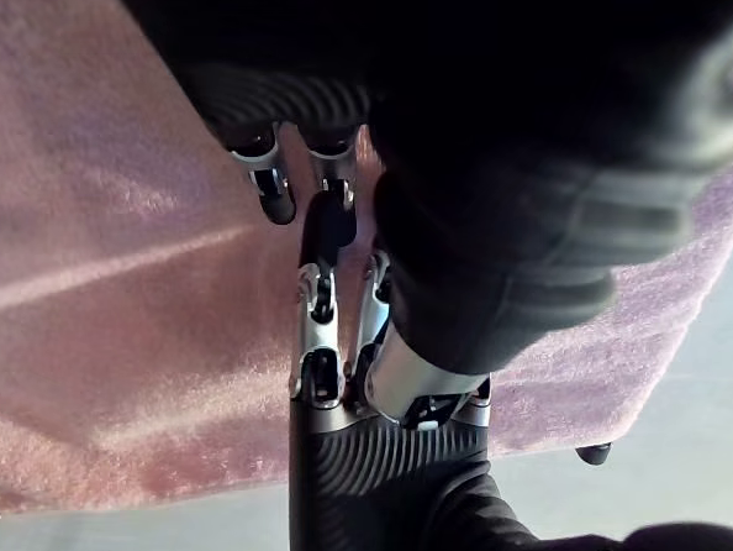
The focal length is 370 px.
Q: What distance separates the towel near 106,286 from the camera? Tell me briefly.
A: Around 176 mm.
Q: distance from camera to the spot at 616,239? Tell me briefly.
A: I'd estimate 62 mm.
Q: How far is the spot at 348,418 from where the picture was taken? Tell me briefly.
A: I'd estimate 119 mm.
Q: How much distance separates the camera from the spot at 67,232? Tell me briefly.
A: Roughly 163 mm.
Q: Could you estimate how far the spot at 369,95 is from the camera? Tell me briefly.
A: Approximately 70 mm.
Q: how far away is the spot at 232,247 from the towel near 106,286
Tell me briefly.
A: About 61 mm.
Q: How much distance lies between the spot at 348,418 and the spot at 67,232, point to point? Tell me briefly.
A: Around 140 mm, point to point.
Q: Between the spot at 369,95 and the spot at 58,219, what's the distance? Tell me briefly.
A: approx 154 mm
